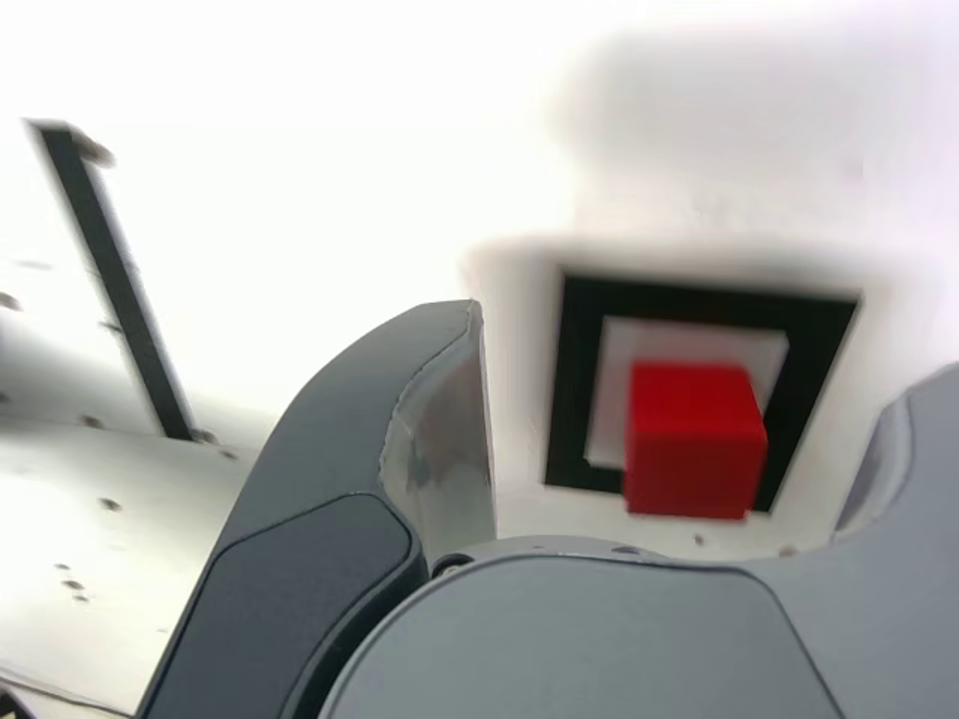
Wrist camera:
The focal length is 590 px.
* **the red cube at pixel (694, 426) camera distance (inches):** 7
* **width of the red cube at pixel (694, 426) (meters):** 0.04
